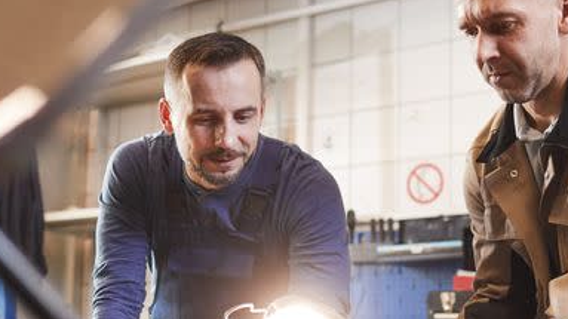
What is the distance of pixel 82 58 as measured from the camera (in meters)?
0.30

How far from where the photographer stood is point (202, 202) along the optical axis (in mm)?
1678

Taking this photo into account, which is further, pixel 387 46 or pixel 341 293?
pixel 387 46

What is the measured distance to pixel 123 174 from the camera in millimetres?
1709

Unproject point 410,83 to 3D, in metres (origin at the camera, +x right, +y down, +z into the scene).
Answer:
(0.59, -0.35, 4.51)

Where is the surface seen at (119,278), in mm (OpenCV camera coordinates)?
(-291, 210, 1652)

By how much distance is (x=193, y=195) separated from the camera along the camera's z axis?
66.6 inches

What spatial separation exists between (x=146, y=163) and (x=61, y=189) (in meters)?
4.04

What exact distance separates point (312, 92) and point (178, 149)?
3219 millimetres

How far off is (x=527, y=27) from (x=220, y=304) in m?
0.72

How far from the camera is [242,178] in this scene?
5.46 ft

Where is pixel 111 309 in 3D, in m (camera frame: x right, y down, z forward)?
(-0.30, 0.26, 1.62)

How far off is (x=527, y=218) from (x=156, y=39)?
3835mm

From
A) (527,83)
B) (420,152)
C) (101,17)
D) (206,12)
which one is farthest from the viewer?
(206,12)

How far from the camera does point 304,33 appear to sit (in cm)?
486

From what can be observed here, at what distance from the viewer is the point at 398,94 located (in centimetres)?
454

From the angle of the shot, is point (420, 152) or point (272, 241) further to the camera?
point (420, 152)

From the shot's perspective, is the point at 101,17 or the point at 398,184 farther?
the point at 398,184

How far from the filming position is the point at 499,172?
1.47 metres

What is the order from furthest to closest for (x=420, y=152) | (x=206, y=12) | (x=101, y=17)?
(x=206, y=12), (x=420, y=152), (x=101, y=17)

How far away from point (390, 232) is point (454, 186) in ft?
1.40

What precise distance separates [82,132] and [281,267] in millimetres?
4225

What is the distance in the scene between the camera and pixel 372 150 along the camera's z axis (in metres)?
4.59
